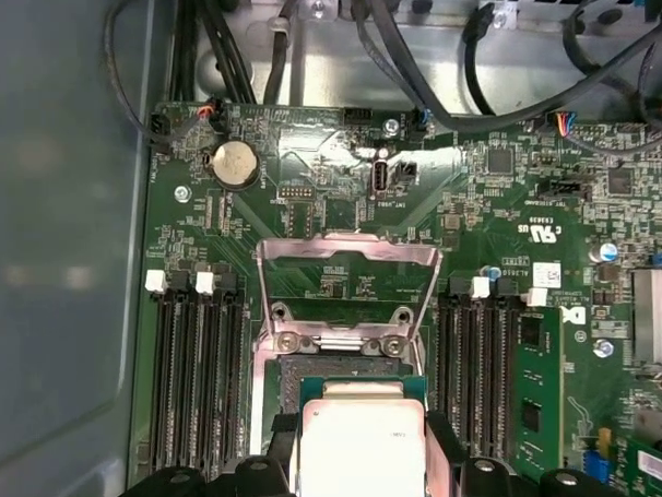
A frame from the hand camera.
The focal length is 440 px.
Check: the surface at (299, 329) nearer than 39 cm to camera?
yes

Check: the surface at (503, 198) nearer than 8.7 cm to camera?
no

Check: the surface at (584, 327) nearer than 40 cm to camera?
yes

